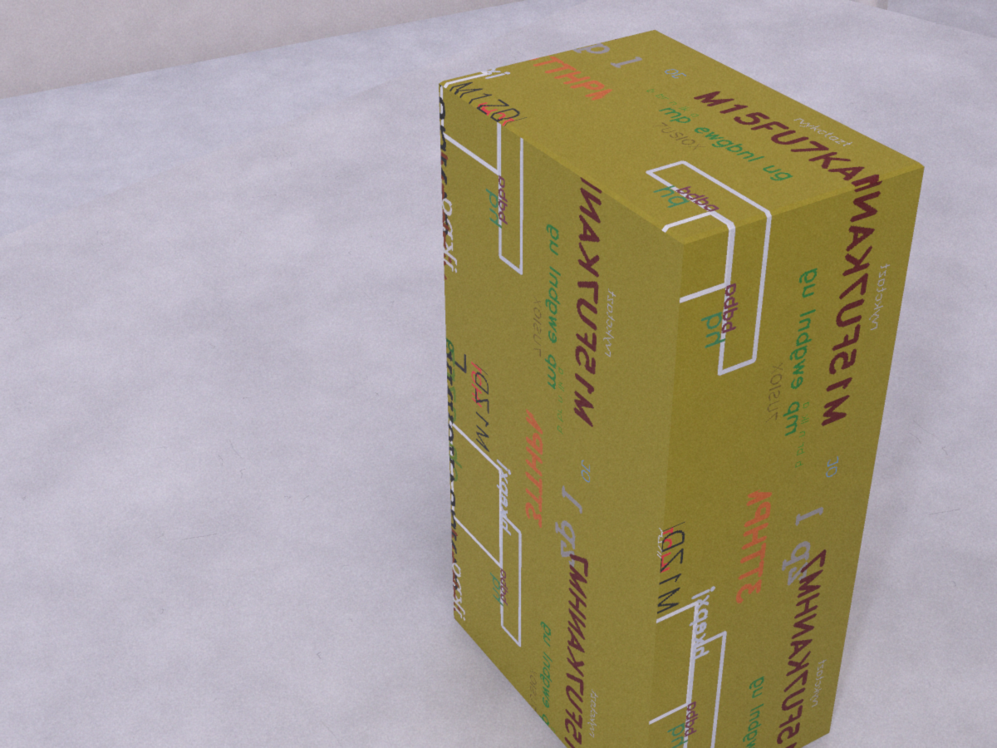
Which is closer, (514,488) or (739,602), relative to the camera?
(739,602)

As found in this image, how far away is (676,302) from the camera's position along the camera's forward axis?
28.4cm

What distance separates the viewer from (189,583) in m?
0.446

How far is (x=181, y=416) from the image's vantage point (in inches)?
20.40

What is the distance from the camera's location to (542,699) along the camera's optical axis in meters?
0.395

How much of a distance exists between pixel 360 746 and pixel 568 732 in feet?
0.180

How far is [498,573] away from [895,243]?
0.466 ft

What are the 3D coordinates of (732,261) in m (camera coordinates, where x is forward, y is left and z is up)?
(0.286, -0.045, 0.022)

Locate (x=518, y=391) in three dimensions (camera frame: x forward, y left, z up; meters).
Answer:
(0.353, -0.005, -0.004)

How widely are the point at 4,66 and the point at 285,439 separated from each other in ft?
6.458

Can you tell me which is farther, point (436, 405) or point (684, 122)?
point (436, 405)

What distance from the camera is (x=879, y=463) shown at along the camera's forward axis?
0.494 m

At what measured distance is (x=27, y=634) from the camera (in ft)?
1.404

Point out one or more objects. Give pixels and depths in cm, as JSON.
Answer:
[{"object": "box", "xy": [664, 387], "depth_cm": 29.7}]

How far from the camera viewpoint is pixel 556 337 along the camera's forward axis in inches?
12.96

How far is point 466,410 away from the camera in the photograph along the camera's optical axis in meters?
0.381

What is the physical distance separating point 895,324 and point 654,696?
10.0 centimetres
